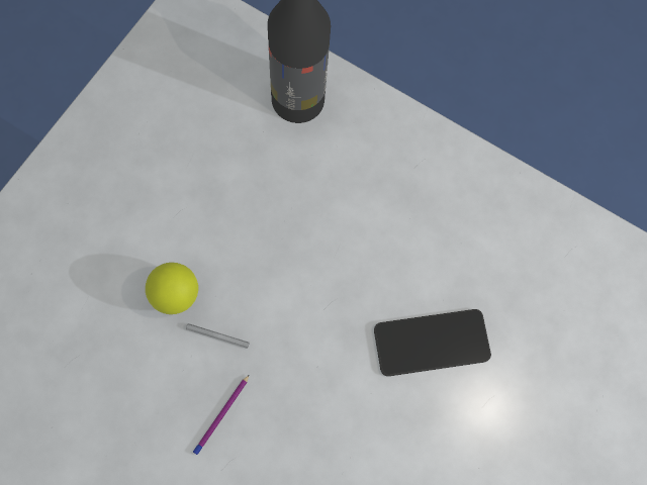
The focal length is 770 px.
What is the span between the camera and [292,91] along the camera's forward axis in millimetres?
1003

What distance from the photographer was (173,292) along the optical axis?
0.945m

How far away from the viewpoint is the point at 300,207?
1052 mm

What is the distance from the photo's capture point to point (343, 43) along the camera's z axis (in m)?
2.072

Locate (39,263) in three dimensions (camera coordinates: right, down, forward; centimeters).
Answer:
(-37.4, 2.7, 101.4)

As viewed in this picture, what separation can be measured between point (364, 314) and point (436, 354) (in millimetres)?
106

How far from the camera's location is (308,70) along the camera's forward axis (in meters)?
0.954

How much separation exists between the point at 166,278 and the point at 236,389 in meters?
0.166

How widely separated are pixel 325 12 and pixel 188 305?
1.294 ft

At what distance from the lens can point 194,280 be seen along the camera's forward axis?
3.177 ft

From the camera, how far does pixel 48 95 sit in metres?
1.993

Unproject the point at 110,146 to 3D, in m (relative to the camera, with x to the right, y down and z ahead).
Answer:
(-0.295, -0.134, 1.068)

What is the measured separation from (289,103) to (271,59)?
8.5 cm

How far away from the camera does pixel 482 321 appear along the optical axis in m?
1.006

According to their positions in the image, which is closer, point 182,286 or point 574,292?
point 182,286
